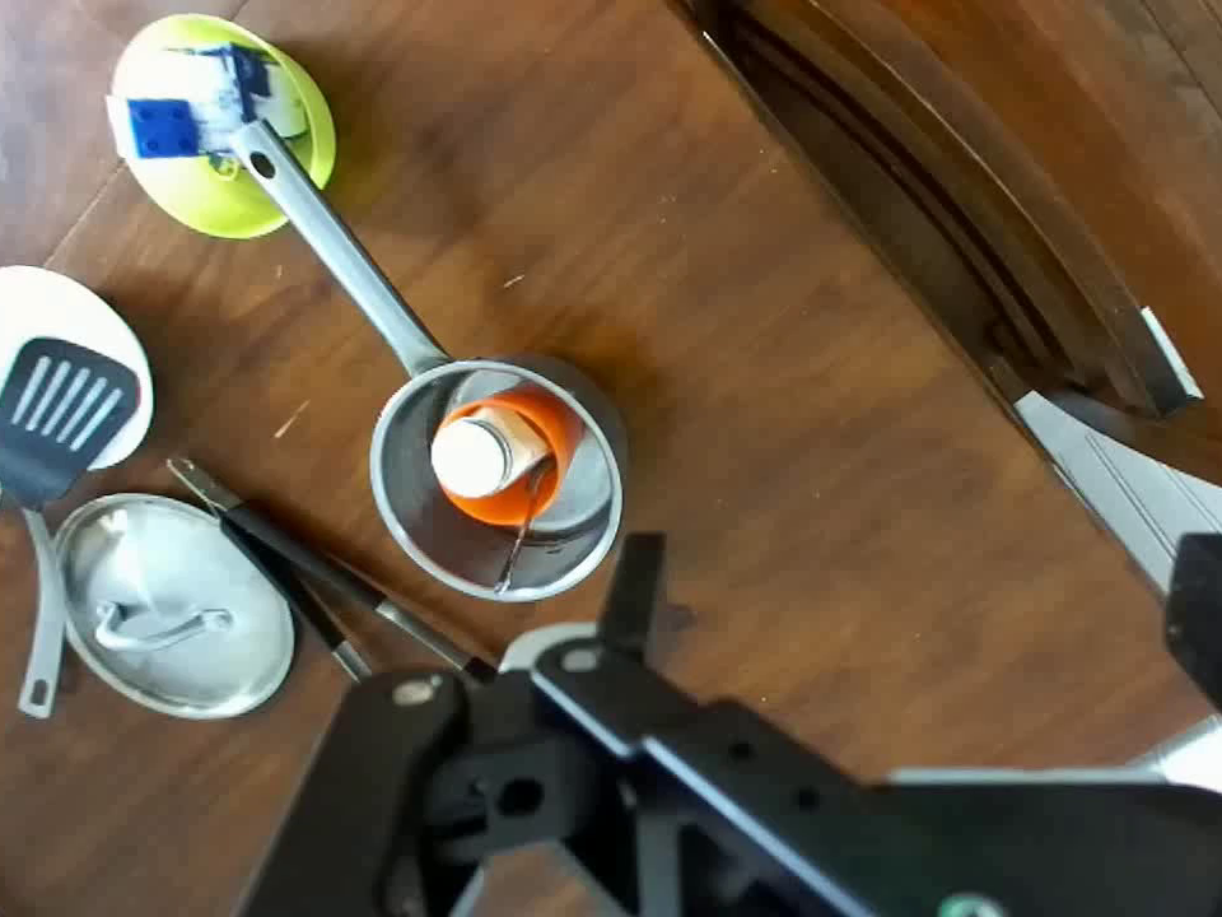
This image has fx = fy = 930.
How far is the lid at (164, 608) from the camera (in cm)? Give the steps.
Actual span ≈ 19.4 cm
Endpoints: (77, 511), (253, 707)
Span in pixels = sqrt((253 - 77)^2 + (707 - 511)^2) = 263 px
Distance = focal length * actual span / span in pixels = 930 * 19.4 / 263 = 68.6 cm
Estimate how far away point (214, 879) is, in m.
0.825
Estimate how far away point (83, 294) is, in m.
0.617
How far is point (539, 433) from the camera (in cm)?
55.2
